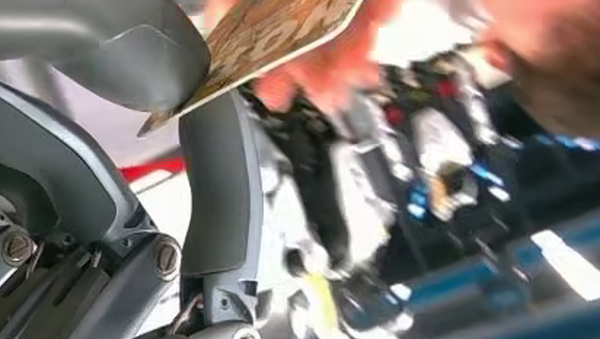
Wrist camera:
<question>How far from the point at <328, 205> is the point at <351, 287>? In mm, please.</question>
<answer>294mm.</answer>
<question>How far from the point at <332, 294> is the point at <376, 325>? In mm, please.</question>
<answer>161mm.</answer>
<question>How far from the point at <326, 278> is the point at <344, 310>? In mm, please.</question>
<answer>139mm.</answer>
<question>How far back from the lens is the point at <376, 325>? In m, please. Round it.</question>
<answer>1.95m.</answer>
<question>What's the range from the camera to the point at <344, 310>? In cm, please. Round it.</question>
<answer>199cm.</answer>
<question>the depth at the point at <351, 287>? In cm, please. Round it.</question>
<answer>201cm.</answer>
